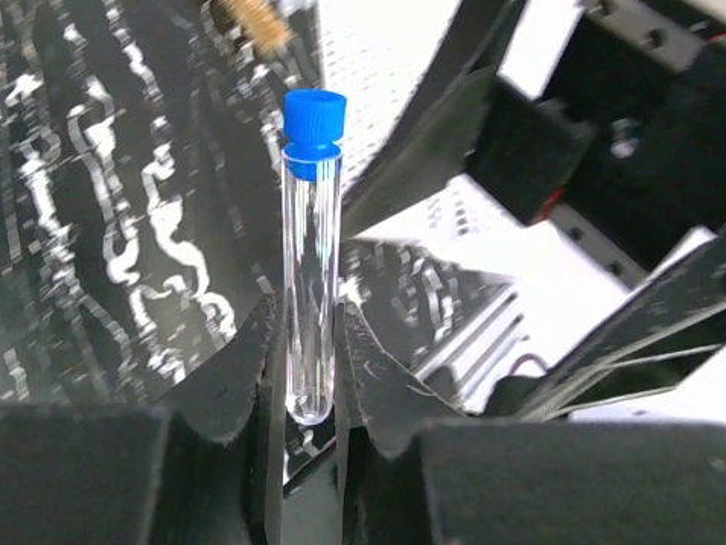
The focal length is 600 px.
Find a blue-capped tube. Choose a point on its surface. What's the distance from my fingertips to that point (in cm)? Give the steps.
Where the fingertips would meet: at (314, 317), depth ≈ 14.9 cm
Blue-capped tube: at (314, 113), depth ≈ 11.6 cm
Ahead = object depth − fingertip depth = 11.6 − 14.9 = -3.3 cm
Right of the fingertips ≈ 0.0 cm
Down from the fingertips ≈ -4.4 cm
Total distance = √(ahead² + right² + down²) = √((-3.3)² + 0.0² + (-4.4)²) = 5.5 cm
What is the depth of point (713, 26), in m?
0.179
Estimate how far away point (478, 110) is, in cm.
22.8
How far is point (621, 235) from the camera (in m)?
0.222
